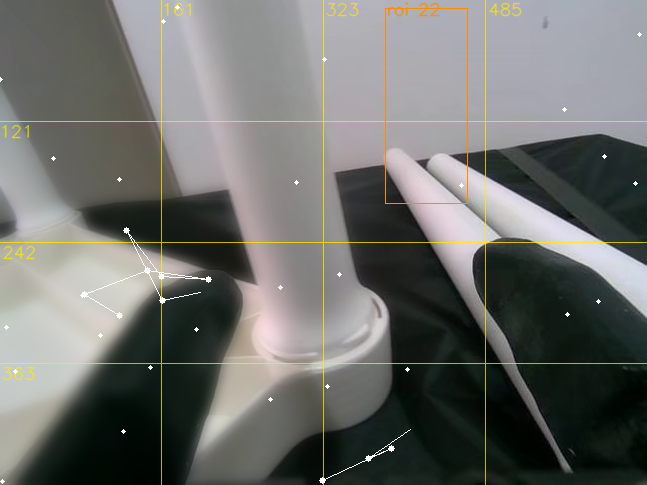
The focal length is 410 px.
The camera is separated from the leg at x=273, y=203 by one hundred forty-one millimetres.
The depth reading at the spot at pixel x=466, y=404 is one hundred seventy-five millimetres.
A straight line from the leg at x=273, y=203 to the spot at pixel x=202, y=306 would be sixty-five millimetres long.
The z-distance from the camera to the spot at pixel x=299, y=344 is one hundred sixty millimetres.
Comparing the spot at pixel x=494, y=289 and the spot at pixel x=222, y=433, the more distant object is the spot at pixel x=222, y=433.
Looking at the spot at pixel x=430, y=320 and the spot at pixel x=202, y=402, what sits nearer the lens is the spot at pixel x=202, y=402.
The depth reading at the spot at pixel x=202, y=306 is eighty-one millimetres.
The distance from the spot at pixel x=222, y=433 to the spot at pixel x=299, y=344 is forty-one millimetres.
